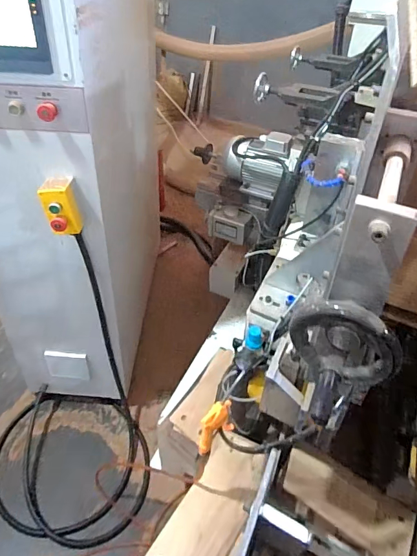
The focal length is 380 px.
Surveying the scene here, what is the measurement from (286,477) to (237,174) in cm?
85.2

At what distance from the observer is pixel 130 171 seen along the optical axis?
4.255 ft

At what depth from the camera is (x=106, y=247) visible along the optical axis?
3.600 feet

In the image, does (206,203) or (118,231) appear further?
(206,203)

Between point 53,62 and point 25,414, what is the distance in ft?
4.496

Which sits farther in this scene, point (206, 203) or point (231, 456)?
point (206, 203)

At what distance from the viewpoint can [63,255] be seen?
1.119m

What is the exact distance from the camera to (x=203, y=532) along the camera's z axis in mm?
944

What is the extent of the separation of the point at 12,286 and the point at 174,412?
0.627 m

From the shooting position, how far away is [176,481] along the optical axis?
1485mm

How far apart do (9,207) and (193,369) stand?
785 millimetres

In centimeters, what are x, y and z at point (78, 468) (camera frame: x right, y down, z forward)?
(-45.8, 62.6, 149.0)

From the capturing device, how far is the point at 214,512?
96.5 cm

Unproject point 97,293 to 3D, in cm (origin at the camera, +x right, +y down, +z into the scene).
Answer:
(-34.0, 2.6, 118.3)

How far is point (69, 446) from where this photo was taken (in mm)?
1531

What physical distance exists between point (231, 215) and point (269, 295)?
47.6 cm

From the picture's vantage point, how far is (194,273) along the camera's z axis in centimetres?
198.8

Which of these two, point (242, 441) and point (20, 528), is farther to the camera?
point (20, 528)

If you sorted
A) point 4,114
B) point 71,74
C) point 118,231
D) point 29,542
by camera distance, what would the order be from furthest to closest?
point 29,542 > point 118,231 > point 4,114 > point 71,74

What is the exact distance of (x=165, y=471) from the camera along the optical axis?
4.784ft

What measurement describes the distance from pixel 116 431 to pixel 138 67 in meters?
1.366

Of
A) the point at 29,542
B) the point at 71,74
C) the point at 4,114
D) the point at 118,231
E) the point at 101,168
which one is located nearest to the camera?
the point at 71,74

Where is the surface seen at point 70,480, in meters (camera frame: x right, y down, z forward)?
(-0.474, 0.651, 1.465)
